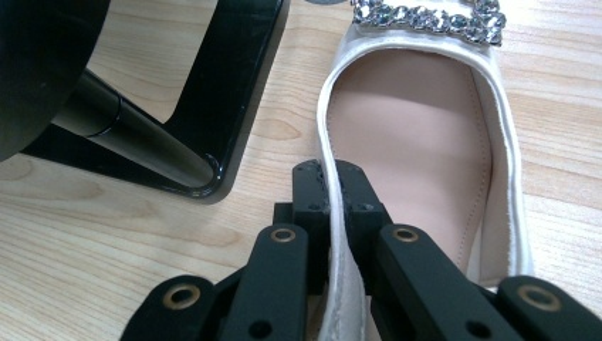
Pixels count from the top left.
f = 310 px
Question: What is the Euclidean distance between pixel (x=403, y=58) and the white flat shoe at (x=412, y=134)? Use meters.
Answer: Roughly 0.030 m in a straight line.

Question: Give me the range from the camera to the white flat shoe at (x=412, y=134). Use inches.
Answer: About 4.9 in.

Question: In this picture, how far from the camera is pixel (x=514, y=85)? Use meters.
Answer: Pixel (x=514, y=85) sits about 0.144 m away.

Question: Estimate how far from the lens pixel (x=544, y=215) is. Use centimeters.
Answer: Its depth is about 12.7 cm.

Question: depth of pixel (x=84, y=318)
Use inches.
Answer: Roughly 5.9 in from the viewpoint.

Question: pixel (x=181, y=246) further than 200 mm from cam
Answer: No

